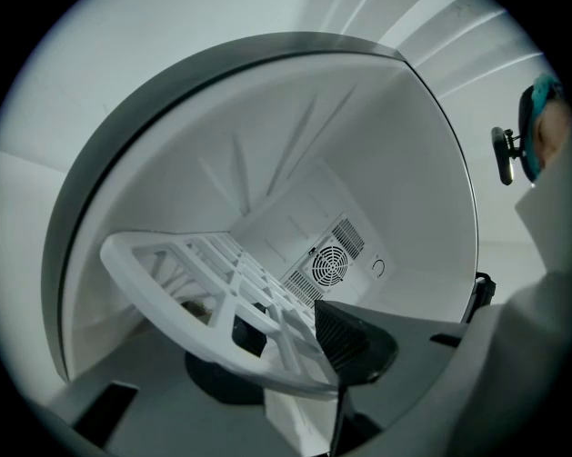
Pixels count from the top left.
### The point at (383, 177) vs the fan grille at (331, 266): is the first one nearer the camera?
Yep.

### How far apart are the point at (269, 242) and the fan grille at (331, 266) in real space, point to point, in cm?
Approximately 12.8 cm.

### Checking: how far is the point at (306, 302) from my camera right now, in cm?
Approximately 24.6 cm.

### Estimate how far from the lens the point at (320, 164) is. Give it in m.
Approximately 0.235 m.

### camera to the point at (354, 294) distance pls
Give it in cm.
Approximately 27.2 cm.

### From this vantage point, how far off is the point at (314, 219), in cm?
Approximately 24.0 cm.

